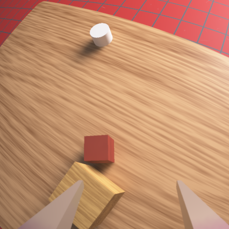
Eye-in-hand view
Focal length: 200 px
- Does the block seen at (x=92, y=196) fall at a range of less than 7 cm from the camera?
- No.
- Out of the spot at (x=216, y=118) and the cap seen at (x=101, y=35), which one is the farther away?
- Probably the cap seen at (x=101, y=35).
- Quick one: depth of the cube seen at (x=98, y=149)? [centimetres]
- About 21.0 cm from the camera.
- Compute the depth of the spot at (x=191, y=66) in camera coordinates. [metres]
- It's roughly 0.246 m from the lens.
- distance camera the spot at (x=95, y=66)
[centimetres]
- I'd say 28.2 cm.
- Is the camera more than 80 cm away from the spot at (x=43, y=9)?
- No.
